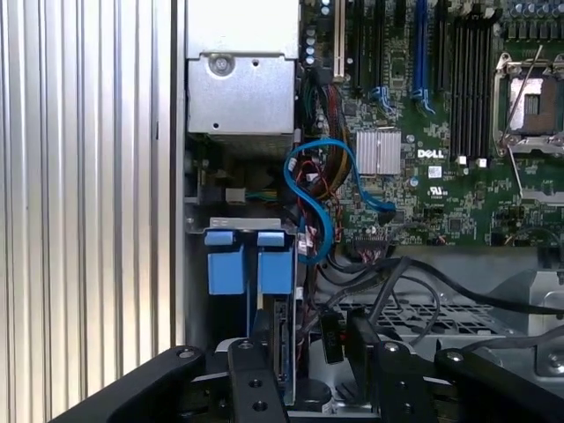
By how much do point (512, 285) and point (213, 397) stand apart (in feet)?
0.967

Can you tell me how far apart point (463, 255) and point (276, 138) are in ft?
0.853

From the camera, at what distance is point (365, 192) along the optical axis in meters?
0.348

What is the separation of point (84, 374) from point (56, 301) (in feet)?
0.271

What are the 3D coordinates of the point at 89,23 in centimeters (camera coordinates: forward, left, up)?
(35.7, 19.9, 20.0)

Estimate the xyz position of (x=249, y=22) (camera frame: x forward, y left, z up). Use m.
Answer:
(0.201, 0.018, 0.112)

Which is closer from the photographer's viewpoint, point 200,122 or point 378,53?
point 200,122

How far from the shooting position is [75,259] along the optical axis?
363 mm

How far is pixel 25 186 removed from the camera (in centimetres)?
36.0

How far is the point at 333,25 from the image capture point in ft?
1.112

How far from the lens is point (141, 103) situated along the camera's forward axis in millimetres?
360

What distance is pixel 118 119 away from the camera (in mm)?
360

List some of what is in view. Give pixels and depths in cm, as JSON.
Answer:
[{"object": "flat silver disk", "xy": [285, 339], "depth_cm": 22.5}]

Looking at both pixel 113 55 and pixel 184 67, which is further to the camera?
pixel 113 55

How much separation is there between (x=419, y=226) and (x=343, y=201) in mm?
83

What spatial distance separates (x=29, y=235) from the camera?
363 mm

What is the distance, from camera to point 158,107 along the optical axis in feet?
1.185
